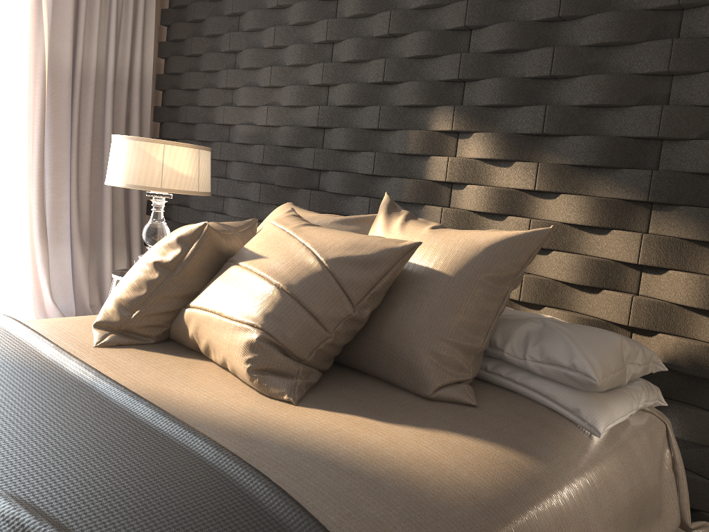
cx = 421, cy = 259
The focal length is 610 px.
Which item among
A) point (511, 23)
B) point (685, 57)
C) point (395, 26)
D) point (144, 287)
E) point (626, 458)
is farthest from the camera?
point (395, 26)

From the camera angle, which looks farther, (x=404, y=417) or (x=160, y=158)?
(x=160, y=158)

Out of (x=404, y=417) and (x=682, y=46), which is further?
(x=682, y=46)

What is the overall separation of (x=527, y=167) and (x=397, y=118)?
684 millimetres

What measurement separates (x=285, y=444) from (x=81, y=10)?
133 inches

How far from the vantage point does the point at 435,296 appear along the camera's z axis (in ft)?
5.24

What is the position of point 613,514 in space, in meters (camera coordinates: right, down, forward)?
(0.44, 0.58, 1.38)

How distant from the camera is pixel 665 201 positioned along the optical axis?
6.14ft

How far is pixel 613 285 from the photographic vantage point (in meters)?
2.00

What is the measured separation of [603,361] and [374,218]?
2.89 feet

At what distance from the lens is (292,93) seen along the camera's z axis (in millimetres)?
2991

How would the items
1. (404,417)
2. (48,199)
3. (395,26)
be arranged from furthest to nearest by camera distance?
(48,199) > (395,26) > (404,417)

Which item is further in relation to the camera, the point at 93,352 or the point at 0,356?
the point at 93,352

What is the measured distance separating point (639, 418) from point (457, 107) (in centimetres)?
131

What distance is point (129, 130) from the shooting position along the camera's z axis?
3862 mm

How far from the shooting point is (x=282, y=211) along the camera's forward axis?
7.29 feet

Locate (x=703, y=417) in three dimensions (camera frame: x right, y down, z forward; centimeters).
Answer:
(84, 47, 180)

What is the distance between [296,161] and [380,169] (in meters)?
0.61

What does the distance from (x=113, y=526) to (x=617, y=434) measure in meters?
1.19

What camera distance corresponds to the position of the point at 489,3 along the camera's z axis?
7.51 ft

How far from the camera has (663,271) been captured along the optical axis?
1.90 m

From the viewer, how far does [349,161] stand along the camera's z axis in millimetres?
2797

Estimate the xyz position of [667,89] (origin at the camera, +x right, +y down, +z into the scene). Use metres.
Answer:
(0.77, -0.53, 1.90)
